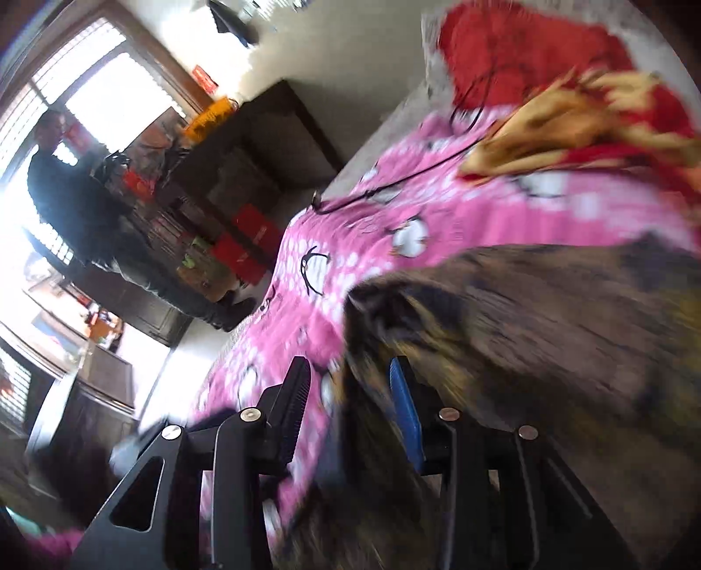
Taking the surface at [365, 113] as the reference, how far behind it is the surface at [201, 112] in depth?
7.2 inches
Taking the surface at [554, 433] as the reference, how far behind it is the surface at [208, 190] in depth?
40.0 inches
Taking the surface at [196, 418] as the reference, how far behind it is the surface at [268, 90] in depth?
33.0 inches
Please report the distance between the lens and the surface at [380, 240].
8.2 inches
